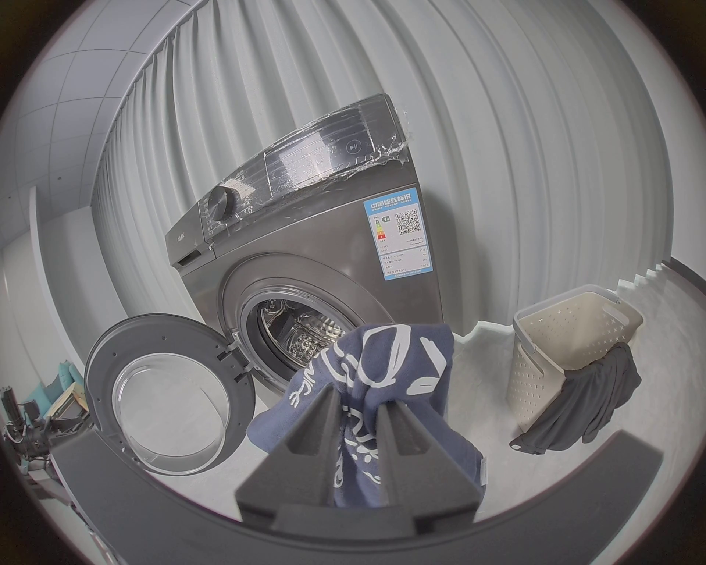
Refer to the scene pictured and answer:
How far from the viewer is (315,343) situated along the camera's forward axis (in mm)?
667

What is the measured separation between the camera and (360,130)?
191mm

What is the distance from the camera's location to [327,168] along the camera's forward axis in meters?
0.214

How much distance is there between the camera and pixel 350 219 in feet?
0.797

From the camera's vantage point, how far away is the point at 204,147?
717 mm

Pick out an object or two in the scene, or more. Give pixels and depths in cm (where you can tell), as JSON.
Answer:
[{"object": "basket", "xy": [566, 332]}, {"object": "dark garment", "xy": [589, 401]}, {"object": "T-shirt", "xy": [381, 361], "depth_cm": 7.6}]

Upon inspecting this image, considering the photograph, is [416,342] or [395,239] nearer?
[416,342]

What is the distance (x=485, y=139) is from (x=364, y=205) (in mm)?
724

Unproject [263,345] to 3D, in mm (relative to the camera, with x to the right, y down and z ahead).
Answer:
(-244, 175, 480)

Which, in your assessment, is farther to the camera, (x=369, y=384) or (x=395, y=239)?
(x=395, y=239)

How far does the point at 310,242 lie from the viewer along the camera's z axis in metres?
0.272

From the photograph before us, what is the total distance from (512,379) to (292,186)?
75.6cm

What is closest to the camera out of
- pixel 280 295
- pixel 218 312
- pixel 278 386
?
pixel 280 295

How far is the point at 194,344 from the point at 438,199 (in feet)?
2.952

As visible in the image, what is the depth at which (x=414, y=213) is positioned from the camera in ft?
0.727

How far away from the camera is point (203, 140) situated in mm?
699

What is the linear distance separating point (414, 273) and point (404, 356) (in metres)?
0.193

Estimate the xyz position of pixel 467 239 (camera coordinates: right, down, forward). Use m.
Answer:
(0.466, -0.173, 0.701)
